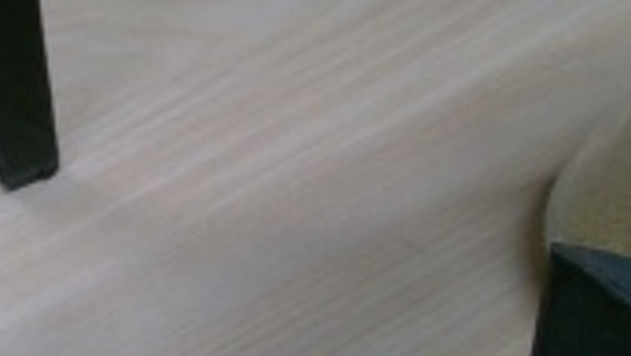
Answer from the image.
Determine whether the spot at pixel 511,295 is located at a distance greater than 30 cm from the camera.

no

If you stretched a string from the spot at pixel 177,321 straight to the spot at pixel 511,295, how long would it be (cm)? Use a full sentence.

The 3D distance between the spot at pixel 177,321 and the spot at pixel 511,295 comes to 6.7 cm.

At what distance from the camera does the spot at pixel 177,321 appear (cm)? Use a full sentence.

The depth of the spot at pixel 177,321 is 14.7 cm.

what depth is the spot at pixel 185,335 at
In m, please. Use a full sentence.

The camera sees the spot at pixel 185,335 at a depth of 0.146 m.

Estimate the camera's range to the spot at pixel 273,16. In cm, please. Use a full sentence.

Looking through the camera, the spot at pixel 273,16 is about 21.3 cm away.

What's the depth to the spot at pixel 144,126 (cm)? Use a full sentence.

From where the picture was taken, the spot at pixel 144,126 is about 18.0 cm away.

